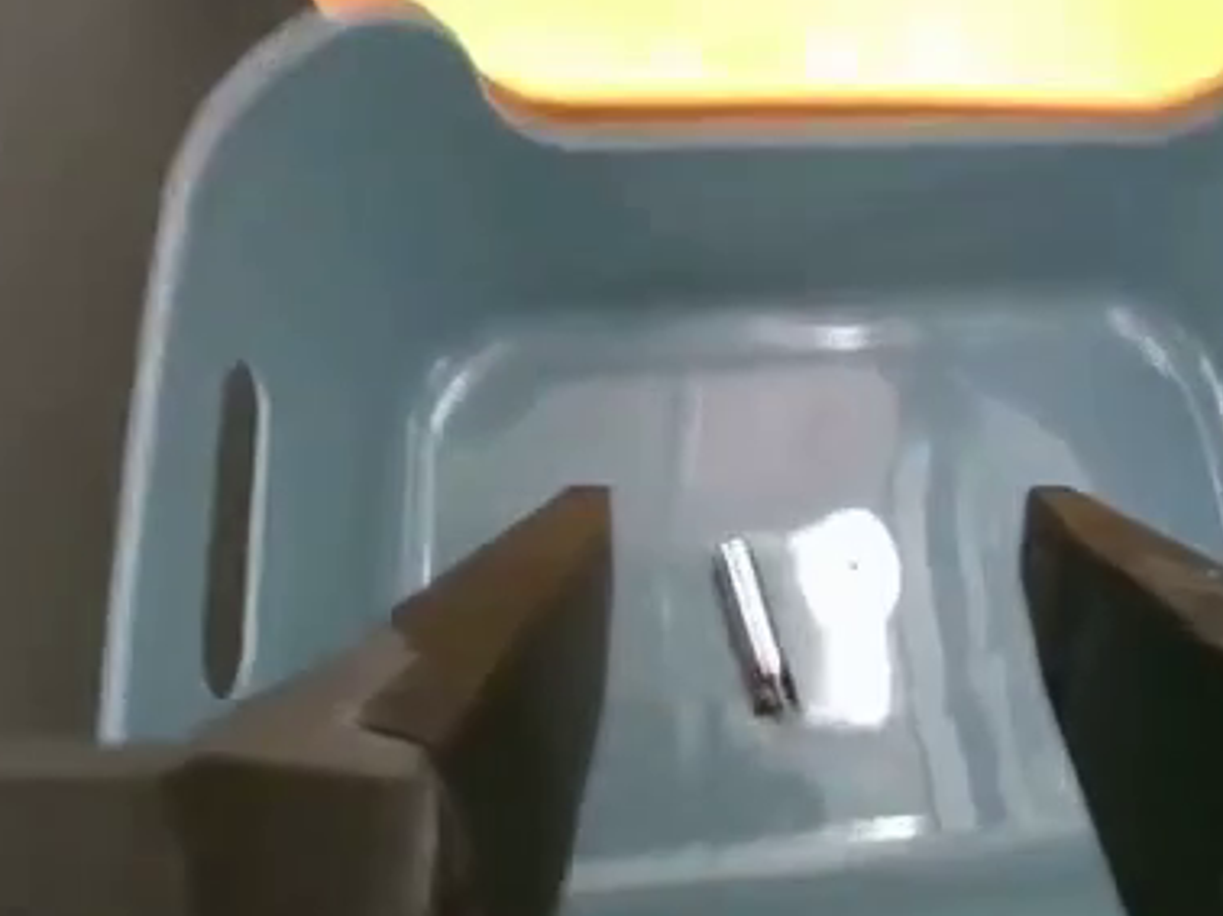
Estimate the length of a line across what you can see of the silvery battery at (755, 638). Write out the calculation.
Real size: about 4.6 cm
Endpoints: (725, 543), (780, 716)
Size in the image = sqrt((780 - 725)^2 + (716 - 543)^2) = 182 px
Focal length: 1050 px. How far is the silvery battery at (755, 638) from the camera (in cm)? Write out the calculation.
Depth = focal length * real size / size in the image = 1050 * 4.6 / 182 = 26.5 cm
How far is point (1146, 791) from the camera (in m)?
0.08
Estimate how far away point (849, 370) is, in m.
0.30
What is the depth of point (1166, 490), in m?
0.29
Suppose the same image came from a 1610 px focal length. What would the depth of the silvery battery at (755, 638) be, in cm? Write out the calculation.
Depth = focal length * real size / size in the image = 1610 * 4.6 / 182 = 40.7 cm
